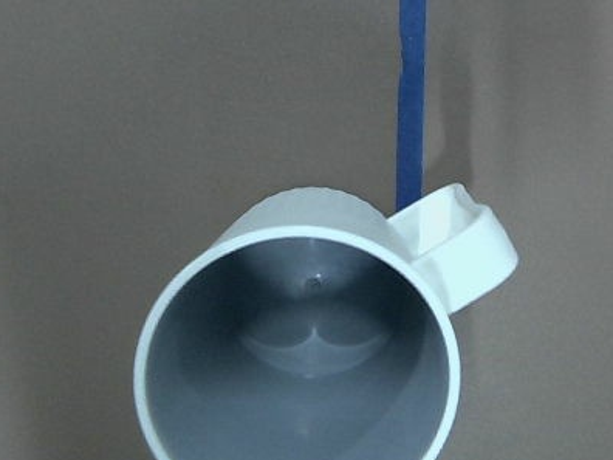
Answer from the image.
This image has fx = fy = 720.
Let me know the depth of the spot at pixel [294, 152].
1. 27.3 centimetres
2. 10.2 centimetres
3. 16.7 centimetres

1. 27.3 centimetres

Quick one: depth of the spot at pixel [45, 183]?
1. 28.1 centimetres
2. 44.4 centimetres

1. 28.1 centimetres

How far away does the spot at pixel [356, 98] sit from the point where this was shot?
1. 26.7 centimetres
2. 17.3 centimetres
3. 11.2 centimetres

1. 26.7 centimetres

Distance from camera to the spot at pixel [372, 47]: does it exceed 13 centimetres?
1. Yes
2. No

1. Yes

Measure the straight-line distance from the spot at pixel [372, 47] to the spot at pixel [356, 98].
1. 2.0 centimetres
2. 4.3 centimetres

1. 2.0 centimetres

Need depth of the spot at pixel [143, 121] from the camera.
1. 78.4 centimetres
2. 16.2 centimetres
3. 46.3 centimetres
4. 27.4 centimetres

4. 27.4 centimetres

